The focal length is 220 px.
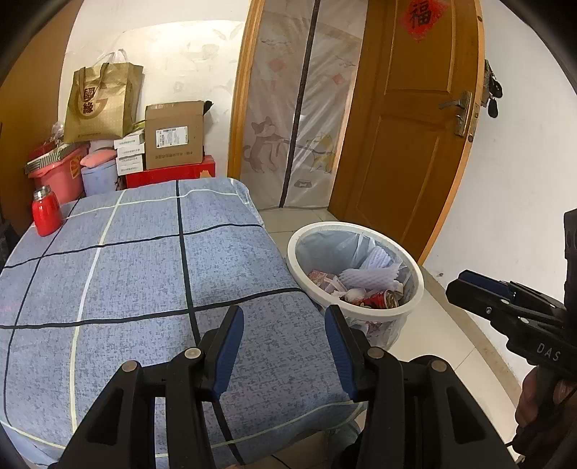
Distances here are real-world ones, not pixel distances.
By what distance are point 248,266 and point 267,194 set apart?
1.293 meters

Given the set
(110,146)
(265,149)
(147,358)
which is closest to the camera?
(147,358)

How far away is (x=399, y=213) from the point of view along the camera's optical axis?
0.895 m

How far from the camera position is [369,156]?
3.786ft

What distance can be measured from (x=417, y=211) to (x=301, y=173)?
92.6 centimetres

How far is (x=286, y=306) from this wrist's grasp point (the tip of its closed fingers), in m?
0.123

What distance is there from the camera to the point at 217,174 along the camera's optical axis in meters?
1.022

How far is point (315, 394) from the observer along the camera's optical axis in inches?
6.90

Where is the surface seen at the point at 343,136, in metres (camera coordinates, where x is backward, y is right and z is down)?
(-1.409, 0.417, -0.839)

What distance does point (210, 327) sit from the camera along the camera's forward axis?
212mm

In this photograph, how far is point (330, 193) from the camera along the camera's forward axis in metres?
1.681

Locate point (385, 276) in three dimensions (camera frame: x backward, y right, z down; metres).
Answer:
(-0.337, 0.162, 0.040)

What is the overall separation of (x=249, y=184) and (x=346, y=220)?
70.3cm

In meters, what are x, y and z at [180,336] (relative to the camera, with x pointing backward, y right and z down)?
(-0.196, -0.107, 0.085)

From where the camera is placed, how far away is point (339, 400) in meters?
0.187

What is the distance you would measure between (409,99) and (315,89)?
0.659 metres

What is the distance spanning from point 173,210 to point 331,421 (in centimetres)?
44.8

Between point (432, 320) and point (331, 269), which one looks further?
point (432, 320)

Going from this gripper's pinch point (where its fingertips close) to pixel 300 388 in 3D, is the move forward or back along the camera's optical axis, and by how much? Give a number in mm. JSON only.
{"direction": "forward", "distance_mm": 45}

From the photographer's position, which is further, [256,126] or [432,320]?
[256,126]

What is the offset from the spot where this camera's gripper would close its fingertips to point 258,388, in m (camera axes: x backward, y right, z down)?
(-0.038, -0.024, 0.085)

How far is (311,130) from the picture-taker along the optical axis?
1311 mm

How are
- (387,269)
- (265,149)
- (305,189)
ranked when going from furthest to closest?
1. (305,189)
2. (265,149)
3. (387,269)

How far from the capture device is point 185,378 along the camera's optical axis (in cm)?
6.2

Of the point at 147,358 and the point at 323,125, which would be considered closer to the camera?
the point at 147,358

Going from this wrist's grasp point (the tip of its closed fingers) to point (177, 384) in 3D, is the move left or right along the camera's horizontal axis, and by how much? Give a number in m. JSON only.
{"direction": "left", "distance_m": 0.036}

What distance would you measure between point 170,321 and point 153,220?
9.48 inches
